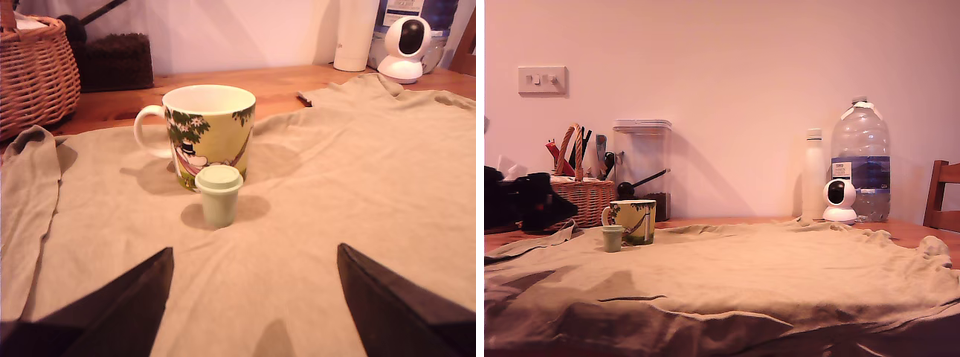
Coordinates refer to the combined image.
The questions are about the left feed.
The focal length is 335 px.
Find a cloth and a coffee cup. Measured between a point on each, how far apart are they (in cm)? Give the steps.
Cloth: pixel (357, 201), depth: about 30.0 cm
Coffee cup: pixel (209, 133), depth: about 27.2 cm
Difference across the image: about 14.1 cm
Depth difference = 30.0 - 27.2 = 2.8 cm
Total distance = sqrt(difference across the image^2 + depth difference^2) = sqrt(14.1^2 + 2.8^2) = 14.4 cm
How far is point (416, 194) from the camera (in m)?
0.312
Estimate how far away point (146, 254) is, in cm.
23.7
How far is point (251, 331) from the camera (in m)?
0.186
